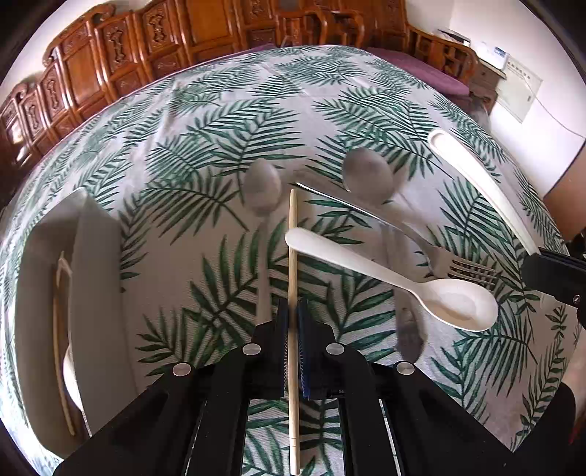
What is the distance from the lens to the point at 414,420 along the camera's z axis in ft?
0.138

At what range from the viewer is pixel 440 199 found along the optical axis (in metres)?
0.167

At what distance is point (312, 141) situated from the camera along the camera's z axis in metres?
0.201

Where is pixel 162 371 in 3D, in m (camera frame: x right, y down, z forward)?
(-0.083, 0.079, 0.111)

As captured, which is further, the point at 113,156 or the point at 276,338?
the point at 113,156

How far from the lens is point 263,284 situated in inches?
5.44

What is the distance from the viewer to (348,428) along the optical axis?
1.75 inches

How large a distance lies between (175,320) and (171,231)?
70mm

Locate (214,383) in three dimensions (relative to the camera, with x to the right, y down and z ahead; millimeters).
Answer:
(-25, 43, 60)

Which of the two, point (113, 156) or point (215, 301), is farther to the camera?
point (113, 156)

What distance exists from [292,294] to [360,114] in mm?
229

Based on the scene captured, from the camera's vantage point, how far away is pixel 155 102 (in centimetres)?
29.3

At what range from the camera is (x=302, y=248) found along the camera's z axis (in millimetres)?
138

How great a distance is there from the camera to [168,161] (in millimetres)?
199

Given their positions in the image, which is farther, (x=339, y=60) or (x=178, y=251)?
(x=339, y=60)

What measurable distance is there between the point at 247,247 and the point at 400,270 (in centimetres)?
10.5

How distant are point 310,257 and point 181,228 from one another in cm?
10.0

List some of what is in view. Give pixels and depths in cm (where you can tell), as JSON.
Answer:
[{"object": "fork", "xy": [458, 267], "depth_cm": 13.5}, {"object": "white plastic spoon", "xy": [403, 282], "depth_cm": 13.3}, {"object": "pale wooden chopstick", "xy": [293, 256], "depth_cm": 14.1}, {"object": "larger metal spoon", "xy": [368, 176], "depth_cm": 16.1}, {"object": "grey organizer tray", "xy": [95, 275]}, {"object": "small metal spoon", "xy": [262, 183], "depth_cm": 17.5}]
